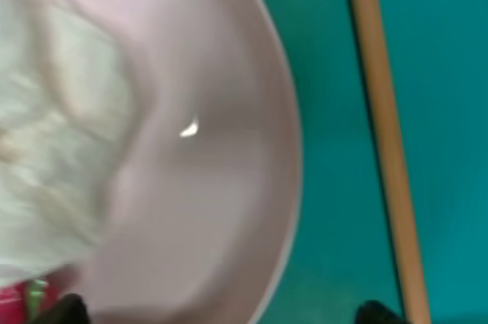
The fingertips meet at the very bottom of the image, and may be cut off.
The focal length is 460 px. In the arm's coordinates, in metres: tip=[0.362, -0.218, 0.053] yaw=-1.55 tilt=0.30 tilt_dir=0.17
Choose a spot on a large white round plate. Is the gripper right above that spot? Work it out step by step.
Large white round plate: pixel (181, 277)
Where the gripper would land: (227, 244)
Error right in the image: about -0.014 m
Error up in the image: about -0.013 m
Image right, in the arm's axes = (cos(yaw), sin(yaw)) = (cos(-1.55), sin(-1.55)) = (0.021, -1.000)
Image up, in the arm's axes = (-sin(yaw), cos(yaw)) = (1.000, 0.021)
Move = error right * image right + error up * image up = -0.014 * (0.021, -1.000) + (-0.013) * (1.000, 0.021) = (-0.013, 0.014) m
Goal = tip + move = (0.362, -0.218) + (-0.013, 0.014) = (0.349, -0.204) m
Length of the move = sqrt((-0.013)^2 + 0.014^2) = 0.019 m
Lined up (within 0.02 m)? 0.019 < 0.02, so yes
